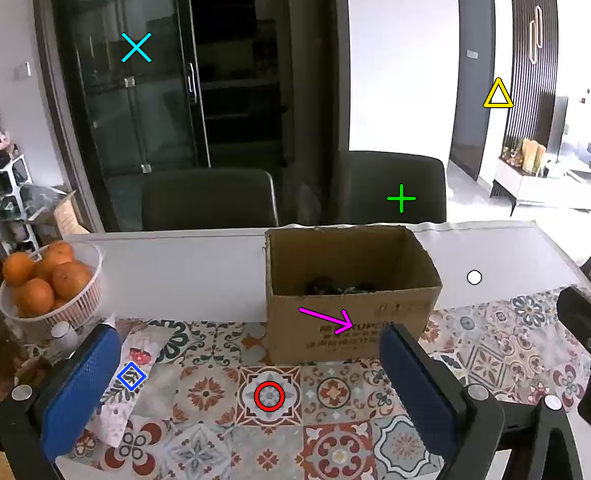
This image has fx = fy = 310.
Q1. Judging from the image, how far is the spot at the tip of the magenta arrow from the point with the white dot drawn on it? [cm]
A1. 39

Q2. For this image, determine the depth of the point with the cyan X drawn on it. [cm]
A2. 120

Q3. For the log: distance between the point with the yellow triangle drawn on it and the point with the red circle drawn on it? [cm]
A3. 305

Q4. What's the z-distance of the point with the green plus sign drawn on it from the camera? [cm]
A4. 92

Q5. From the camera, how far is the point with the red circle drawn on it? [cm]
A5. 41

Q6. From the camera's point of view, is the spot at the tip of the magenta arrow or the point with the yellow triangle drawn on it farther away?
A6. point with the yellow triangle drawn on it

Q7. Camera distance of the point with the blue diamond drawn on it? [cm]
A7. 37

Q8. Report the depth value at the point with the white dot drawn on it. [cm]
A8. 61

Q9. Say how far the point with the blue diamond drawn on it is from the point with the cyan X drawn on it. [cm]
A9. 153

